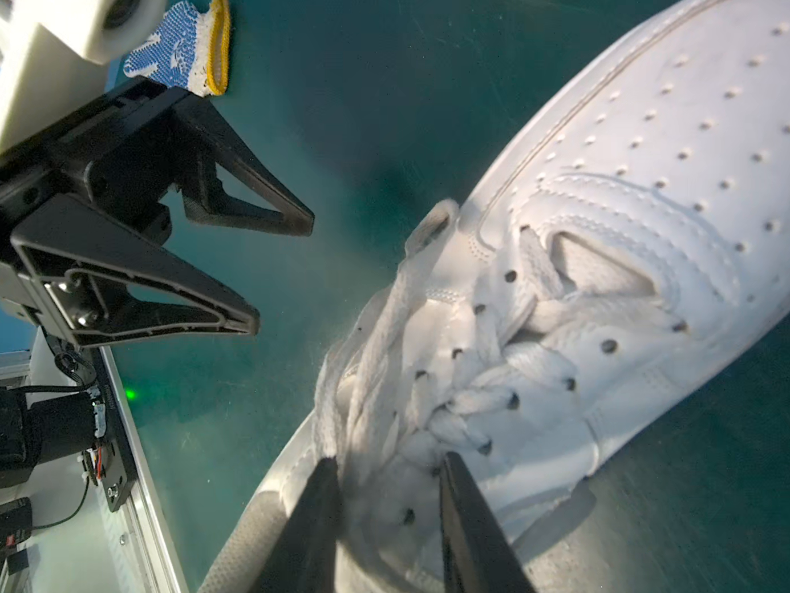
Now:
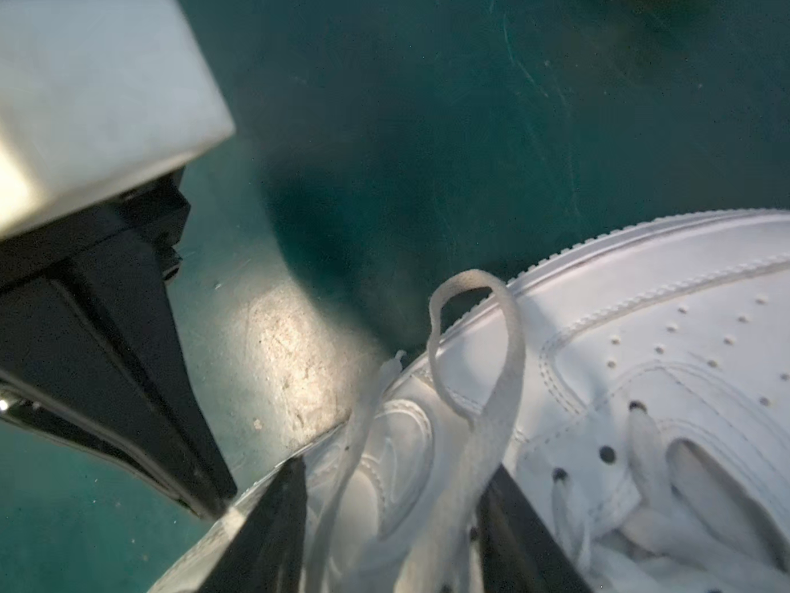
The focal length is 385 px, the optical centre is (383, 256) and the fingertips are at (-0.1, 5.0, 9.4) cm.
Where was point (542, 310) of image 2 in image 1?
[475, 202]
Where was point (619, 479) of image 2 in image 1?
[519, 290]
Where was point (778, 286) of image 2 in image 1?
[626, 79]
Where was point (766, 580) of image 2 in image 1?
[628, 307]
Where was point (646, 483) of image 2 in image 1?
[534, 282]
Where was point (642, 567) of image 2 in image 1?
[541, 344]
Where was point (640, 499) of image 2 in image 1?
[532, 296]
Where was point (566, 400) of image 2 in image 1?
[485, 255]
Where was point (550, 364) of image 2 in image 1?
[476, 237]
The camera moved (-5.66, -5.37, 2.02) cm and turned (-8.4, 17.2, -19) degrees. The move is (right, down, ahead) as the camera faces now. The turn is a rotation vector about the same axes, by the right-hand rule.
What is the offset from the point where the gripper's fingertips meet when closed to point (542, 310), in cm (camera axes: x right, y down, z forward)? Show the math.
Same point in image 1: (475, 202)
Lens distortion: small
Without the rotation = (475, 202) rotated by (8.4, -17.2, 19) degrees = (382, 160)
Shift in x = 382 - 542 = -160 px
Pixels from centre = 382 - 383 = -1 px
Depth = (focal length * move right - pixels from centre * move ahead) / shift = (385 * (-5.66) - (-1) * 2.02) / (-160) = (-2179.1 - (-2.02)) / (-160) = -2177.08 / (-160) = 13.6 cm
Right of the camera = (x - centre x) * depth / focal length = (542 - 383) * 13.6 / 385 = 5.6 cm
Down from the camera = (y - centre y) * depth / focal length = (310 - 256) * 13.6 / 385 = 1.9 cm
From the fingertips = (right, down, depth) - fingertips = (5.6, 1.9, 13.6) - (-0.1, 5.0, 9.4) = (5.7, -3.1, 4.2) cm
Between the fingers? no
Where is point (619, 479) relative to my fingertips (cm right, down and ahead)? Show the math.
Same point in image 1: (519, 290)
Lens distortion: small
Without the rotation = (519, 290) rotated by (8.4, -17.2, 19) degrees = (391, 255)
Shift in x = 391 - 619 = -228 px
Pixels from centre = 391 - 383 = 8 px
Depth = (focal length * move right - pixels from centre * move ahead) / shift = (385 * (-5.66) - 8 * 2.02) / (-228) = (-2179.1 - 16.16) / (-228) = -2195.26 / (-228) = 9.6 cm
Right of the camera ≈ 5.9 cm
Down from the camera ≈ 5.2 cm
From the fingertips = (right, down, depth) - fingertips = (5.9, 5.2, 9.6) - (-0.1, 5.0, 9.4) = (6.0, 0.2, 0.2) cm
Between the fingers? no
